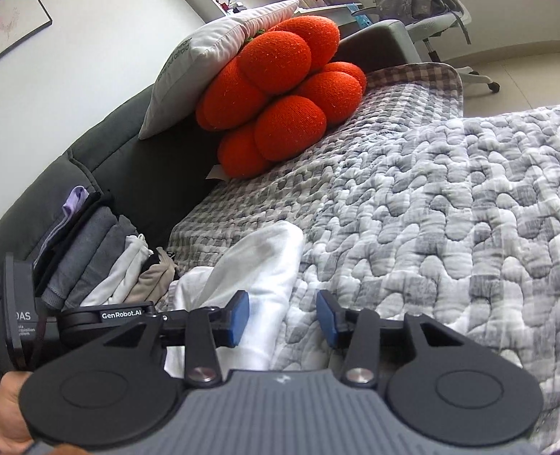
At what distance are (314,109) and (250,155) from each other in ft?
0.457

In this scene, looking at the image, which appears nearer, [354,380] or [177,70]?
[354,380]

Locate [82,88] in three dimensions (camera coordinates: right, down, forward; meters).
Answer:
(-0.718, -0.510, 0.678)

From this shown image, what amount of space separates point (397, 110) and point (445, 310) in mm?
381

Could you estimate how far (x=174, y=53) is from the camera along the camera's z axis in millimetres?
390

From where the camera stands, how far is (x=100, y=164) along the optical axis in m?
0.582

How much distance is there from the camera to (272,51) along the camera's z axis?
36.9cm

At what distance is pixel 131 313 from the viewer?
17.8 cm

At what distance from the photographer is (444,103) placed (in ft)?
1.343

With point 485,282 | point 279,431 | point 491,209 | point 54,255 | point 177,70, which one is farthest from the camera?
point 177,70

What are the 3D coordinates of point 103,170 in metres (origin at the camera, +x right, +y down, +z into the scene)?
(-0.456, -0.148, 0.575)

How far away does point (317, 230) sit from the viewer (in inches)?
8.62

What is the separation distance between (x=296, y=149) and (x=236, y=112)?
13.0 centimetres

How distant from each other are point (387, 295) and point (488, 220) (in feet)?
0.242

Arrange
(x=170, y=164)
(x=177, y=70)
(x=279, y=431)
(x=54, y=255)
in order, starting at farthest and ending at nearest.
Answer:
(x=170, y=164), (x=177, y=70), (x=54, y=255), (x=279, y=431)

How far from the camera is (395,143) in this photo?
23.5cm

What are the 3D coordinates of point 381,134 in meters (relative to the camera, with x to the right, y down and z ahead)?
(0.137, -0.126, 0.331)

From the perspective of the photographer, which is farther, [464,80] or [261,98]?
[464,80]

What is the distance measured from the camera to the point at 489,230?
0.113 m

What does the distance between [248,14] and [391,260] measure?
1.784 feet

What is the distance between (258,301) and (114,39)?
1.204 m

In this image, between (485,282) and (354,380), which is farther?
(485,282)

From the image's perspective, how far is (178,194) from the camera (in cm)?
60.5
